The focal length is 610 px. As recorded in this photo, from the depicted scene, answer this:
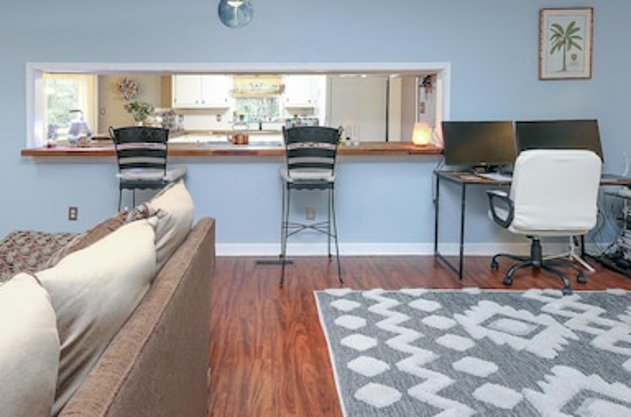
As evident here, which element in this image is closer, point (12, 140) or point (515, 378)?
point (515, 378)

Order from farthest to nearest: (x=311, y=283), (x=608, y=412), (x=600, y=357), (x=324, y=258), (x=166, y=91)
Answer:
1. (x=166, y=91)
2. (x=324, y=258)
3. (x=311, y=283)
4. (x=600, y=357)
5. (x=608, y=412)

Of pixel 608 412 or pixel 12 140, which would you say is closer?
pixel 608 412

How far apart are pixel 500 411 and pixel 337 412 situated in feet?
2.00

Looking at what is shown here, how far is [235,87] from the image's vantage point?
872 centimetres

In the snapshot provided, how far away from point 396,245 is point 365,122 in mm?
3286

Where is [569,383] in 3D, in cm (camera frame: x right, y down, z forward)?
(105, 73, 263)

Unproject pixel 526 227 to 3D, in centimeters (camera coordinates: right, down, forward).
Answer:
(140, 13, 424)

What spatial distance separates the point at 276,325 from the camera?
3359 millimetres

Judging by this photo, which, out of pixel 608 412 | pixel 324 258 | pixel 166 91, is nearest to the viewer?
pixel 608 412

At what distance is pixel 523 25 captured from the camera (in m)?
5.29

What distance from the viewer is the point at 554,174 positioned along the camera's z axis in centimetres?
412

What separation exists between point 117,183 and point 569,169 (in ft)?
11.4

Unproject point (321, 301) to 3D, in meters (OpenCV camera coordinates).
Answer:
(0.03, 0.58, 3.84)

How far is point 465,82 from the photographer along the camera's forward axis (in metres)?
5.29

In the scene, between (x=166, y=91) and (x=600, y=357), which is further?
(x=166, y=91)

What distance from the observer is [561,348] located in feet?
10.0

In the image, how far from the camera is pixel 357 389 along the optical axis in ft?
8.23

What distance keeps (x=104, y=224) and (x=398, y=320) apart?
198 centimetres

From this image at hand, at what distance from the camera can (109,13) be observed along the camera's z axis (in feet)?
16.4

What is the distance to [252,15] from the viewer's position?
16.7 feet

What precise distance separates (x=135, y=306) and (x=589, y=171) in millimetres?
3589

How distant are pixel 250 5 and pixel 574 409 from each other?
12.9 ft
